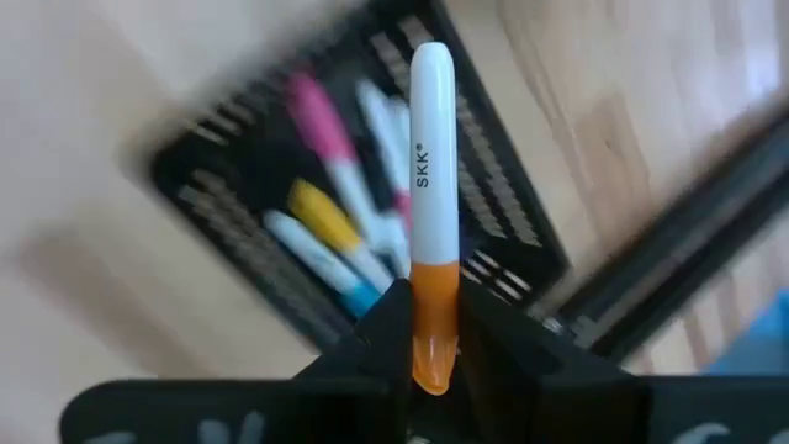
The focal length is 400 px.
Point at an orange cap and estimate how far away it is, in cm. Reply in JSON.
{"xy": [435, 302], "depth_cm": 9.4}
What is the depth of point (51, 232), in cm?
15.8
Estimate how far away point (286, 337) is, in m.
0.205
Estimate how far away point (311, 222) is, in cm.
18.6
